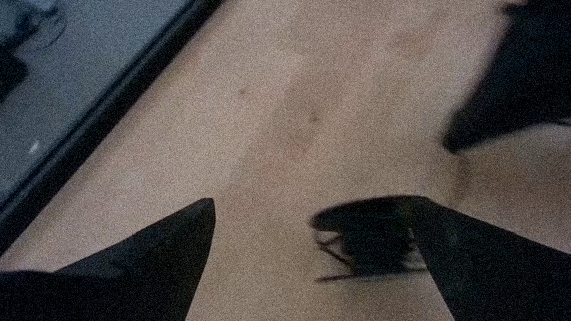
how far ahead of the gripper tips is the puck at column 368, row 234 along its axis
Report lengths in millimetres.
around 61 mm
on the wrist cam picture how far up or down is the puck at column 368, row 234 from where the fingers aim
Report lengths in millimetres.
50 mm down
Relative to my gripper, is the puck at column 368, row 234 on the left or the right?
right
